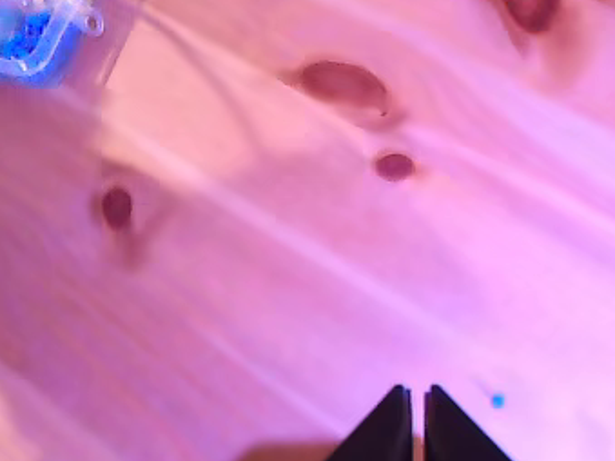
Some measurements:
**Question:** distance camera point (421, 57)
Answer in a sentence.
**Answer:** Point (421, 57) has a depth from the camera of 0.311 m.

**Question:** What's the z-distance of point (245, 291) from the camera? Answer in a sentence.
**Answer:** Point (245, 291) lies at roughly 0.286 m from the camera.

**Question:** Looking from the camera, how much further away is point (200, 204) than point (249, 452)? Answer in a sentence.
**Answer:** Compared with point (249, 452), point (200, 204) is farther from the lens by 0.040 m.

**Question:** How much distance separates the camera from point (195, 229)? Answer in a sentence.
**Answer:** Seen from the camera, point (195, 229) lies at a depth of 0.299 m.

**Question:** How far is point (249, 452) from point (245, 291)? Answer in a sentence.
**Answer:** A straight line from point (249, 452) to point (245, 291) would be 0.055 m long.

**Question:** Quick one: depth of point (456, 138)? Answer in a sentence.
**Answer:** In camera coordinates, point (456, 138) has a depth of 0.294 m.

